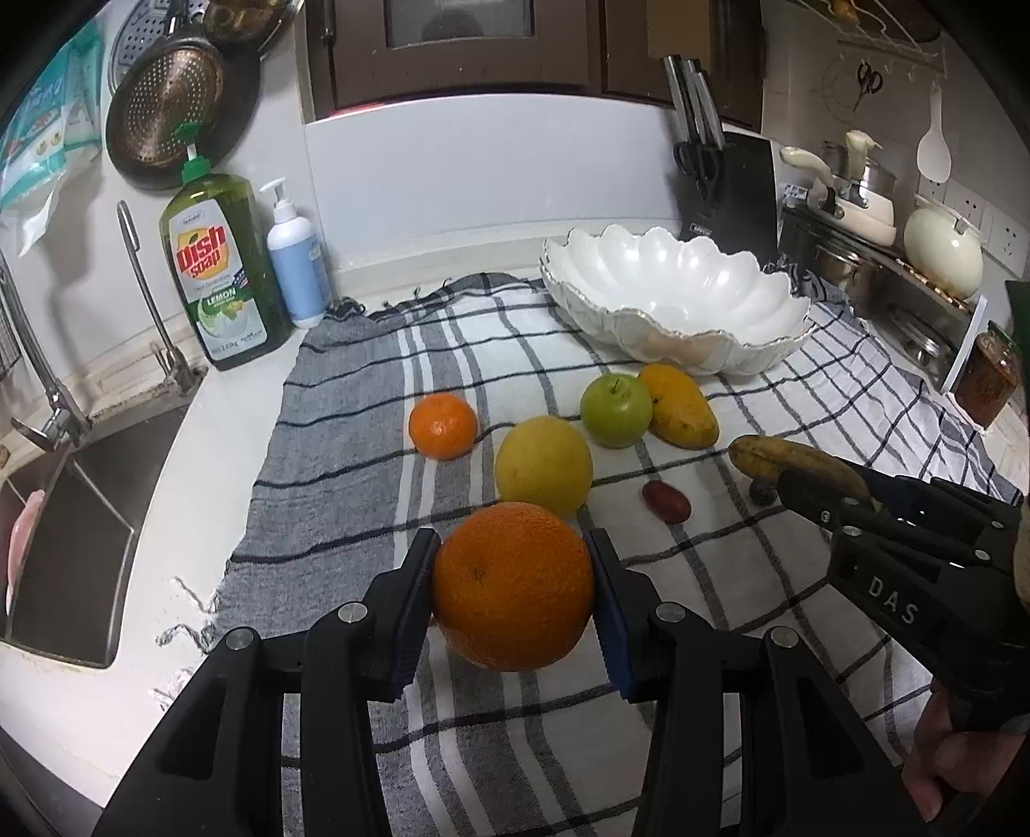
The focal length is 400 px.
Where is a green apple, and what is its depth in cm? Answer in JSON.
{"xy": [617, 402], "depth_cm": 24.3}
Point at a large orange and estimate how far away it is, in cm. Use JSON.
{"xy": [513, 579], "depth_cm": 8.9}
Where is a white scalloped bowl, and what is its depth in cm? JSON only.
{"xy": [692, 306], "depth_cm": 41.2}
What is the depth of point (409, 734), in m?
0.141
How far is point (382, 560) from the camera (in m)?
0.211
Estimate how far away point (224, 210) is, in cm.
26.9
